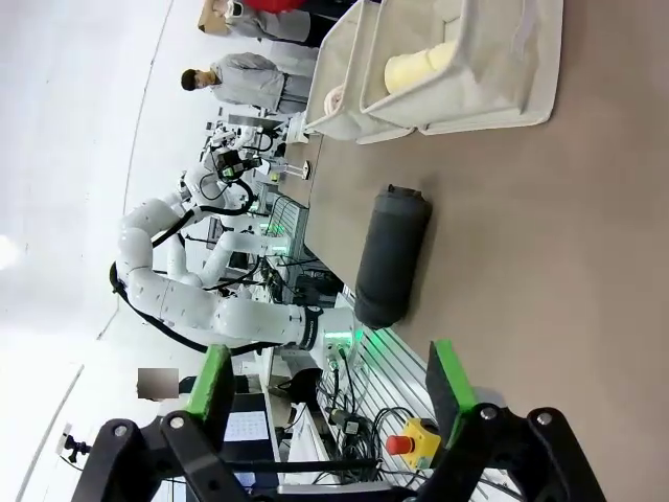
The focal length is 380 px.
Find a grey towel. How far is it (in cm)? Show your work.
Position in the image: (392, 256)
Opposite edges: (373, 329), (408, 188)
Apparent size = √((408 − 373)² + (329 − 188)²) = 145 px
Actual size ≈ 21.0 cm
Distance from the camera = focal length × actual size / apparent size = 380 × 21.0 / 145 = 55.0 cm
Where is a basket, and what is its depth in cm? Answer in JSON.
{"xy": [491, 65], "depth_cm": 29.7}
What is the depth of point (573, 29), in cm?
29.8
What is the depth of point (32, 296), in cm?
366.8
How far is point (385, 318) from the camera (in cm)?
53.8
